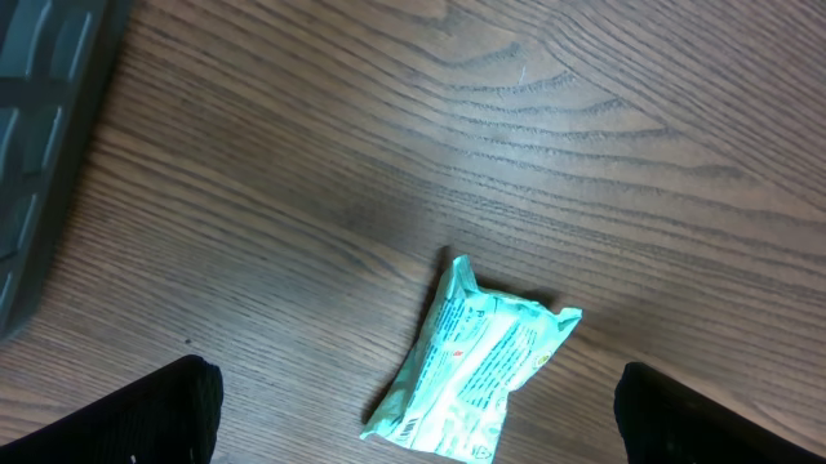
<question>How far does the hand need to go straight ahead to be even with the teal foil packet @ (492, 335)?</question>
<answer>9.8 centimetres</answer>
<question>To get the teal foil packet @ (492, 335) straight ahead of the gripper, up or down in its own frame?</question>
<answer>down</answer>
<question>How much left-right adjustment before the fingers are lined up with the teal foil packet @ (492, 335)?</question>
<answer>right: 4.0 centimetres</answer>
